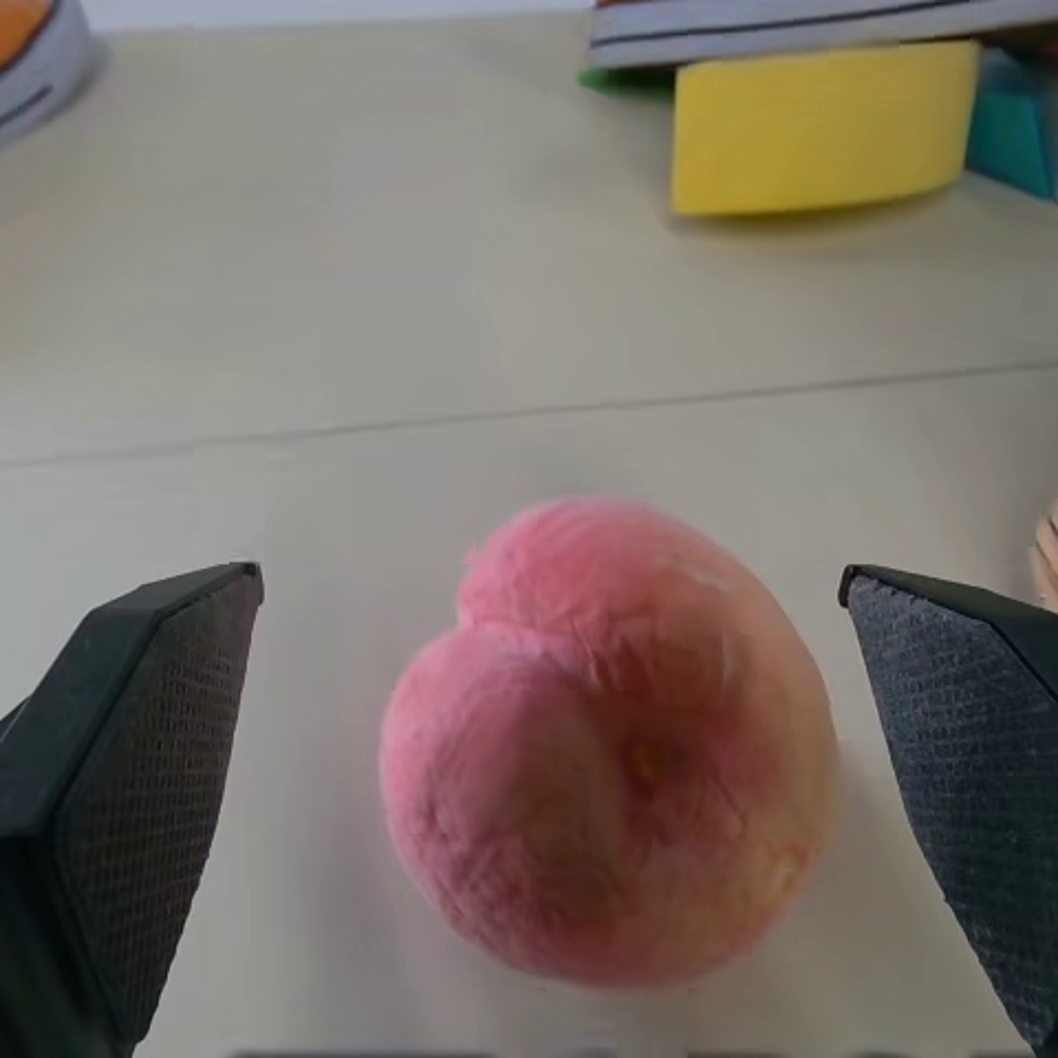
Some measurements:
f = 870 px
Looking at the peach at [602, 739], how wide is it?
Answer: Approximately 60 mm.
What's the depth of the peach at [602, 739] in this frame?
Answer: 111 mm from the camera.
